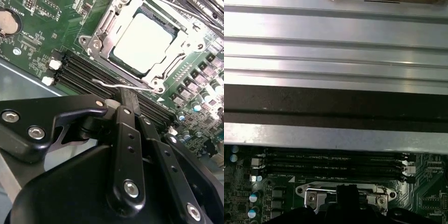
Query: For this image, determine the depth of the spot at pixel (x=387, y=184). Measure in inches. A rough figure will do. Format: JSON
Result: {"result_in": 8}
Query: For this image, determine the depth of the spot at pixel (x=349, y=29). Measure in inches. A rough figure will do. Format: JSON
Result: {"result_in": 10}
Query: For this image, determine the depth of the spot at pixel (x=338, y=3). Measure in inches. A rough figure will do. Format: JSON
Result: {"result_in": 10}
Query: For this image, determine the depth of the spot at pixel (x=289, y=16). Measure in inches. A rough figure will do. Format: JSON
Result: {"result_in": 10}
